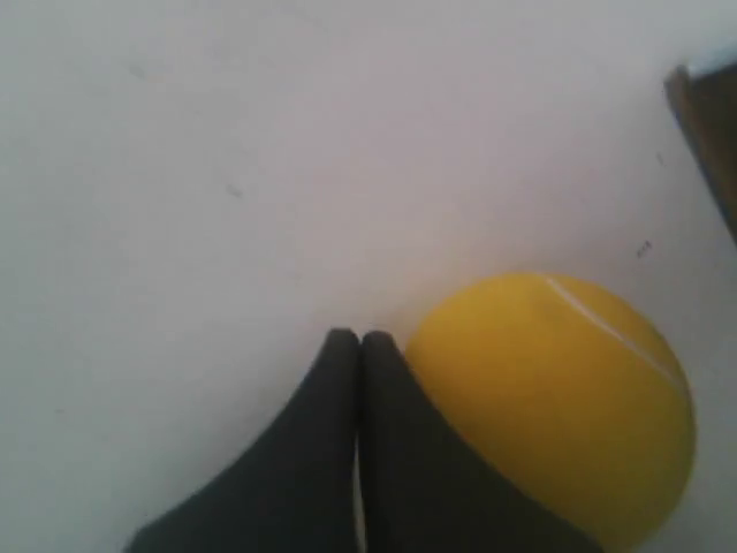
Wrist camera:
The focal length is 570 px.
> The spot at (x=424, y=180) from the spot at (x=721, y=236), distance?
A) 17 centimetres
B) 9 centimetres
B
> which is nearer, the spot at (x=721, y=236) or the spot at (x=108, y=257)
A) the spot at (x=721, y=236)
B) the spot at (x=108, y=257)
B
> Tell me how far into the scene the spot at (x=160, y=305) sits, measured from the camera.
A) 23 centimetres
B) 13 centimetres
C) 8 centimetres
B
